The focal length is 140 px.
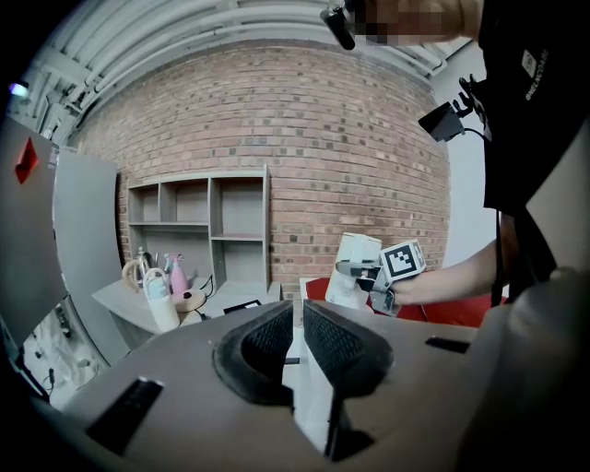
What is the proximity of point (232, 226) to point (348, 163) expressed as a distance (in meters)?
0.721

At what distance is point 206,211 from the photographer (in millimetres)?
677

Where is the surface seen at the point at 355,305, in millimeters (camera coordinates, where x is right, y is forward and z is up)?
(168, 363, -208)

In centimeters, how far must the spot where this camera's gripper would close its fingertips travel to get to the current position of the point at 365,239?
29.7

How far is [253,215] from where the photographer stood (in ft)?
2.298

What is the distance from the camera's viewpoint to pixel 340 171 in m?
0.712

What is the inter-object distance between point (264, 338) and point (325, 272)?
2.511 ft

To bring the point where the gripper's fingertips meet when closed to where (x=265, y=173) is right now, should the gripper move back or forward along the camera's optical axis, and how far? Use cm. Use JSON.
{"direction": "forward", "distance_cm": 44.5}

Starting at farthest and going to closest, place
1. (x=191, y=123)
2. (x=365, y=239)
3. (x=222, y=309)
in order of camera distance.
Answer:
(x=191, y=123)
(x=222, y=309)
(x=365, y=239)

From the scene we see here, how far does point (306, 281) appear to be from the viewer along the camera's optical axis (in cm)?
73.8

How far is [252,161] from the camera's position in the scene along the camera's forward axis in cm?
66.9

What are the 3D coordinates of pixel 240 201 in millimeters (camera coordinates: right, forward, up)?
(-298, 682, 172)

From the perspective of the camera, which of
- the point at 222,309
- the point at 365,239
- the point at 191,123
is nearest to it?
the point at 365,239

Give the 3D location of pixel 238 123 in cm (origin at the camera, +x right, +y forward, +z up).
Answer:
(-33.2, 62.3, 62.6)

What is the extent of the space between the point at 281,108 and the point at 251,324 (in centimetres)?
95.2

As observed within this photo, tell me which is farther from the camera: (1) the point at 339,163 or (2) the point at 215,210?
(1) the point at 339,163

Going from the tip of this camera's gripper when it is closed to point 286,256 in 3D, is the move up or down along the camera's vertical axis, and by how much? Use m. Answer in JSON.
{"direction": "down", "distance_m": 0.071}

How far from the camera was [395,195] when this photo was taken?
75.9 centimetres

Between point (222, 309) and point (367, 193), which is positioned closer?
point (222, 309)

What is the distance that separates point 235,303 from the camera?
0.537m

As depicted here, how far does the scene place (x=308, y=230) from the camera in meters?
0.749

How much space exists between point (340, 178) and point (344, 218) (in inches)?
8.93

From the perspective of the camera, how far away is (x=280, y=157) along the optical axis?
0.678 metres

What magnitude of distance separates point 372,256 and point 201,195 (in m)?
0.840

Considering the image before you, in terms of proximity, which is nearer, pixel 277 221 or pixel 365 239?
pixel 365 239

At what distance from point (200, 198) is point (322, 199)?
668mm

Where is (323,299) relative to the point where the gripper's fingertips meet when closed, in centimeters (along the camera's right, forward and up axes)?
(10.3, 46.0, -23.0)
